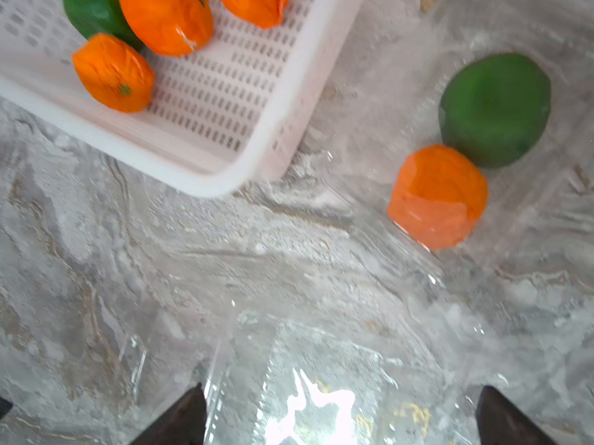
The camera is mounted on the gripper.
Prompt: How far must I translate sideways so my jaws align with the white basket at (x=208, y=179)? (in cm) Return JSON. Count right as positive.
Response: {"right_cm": -7.8}

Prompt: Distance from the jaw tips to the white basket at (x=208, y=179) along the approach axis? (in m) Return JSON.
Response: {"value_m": 0.109}

